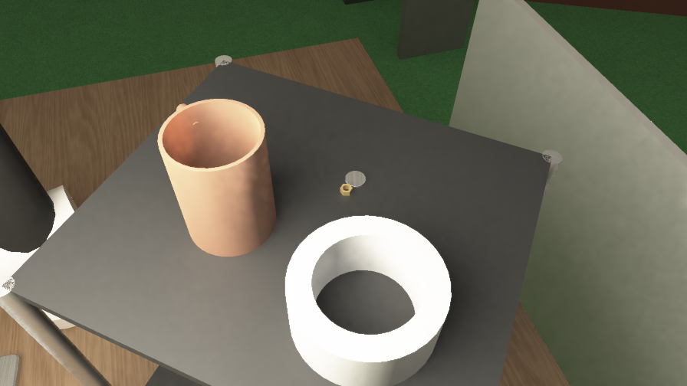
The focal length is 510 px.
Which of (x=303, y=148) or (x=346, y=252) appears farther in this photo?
(x=303, y=148)

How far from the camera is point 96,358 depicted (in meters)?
0.682

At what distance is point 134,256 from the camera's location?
40.8 centimetres

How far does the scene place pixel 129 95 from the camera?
1027mm

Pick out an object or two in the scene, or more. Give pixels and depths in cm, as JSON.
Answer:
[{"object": "coin", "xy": [355, 178], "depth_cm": 46.3}, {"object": "mug", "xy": [224, 194], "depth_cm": 35.2}]

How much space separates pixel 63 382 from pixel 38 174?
1.297 feet

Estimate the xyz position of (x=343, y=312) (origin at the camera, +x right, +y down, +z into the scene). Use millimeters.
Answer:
(0, 89, 381)

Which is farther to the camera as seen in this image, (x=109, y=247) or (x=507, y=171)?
(x=507, y=171)

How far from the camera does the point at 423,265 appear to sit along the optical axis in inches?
13.85

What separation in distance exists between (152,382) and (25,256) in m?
0.218

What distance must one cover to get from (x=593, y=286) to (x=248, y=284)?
90.1 centimetres

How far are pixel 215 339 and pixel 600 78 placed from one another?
0.847 metres

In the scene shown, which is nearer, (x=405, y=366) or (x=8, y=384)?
(x=405, y=366)

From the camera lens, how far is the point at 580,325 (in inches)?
44.74

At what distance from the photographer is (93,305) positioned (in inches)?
14.94

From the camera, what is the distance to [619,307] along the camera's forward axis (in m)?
1.003

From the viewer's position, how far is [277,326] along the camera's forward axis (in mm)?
372

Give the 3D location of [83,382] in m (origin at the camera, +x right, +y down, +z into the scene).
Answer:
(-0.262, 0.192, 0.518)
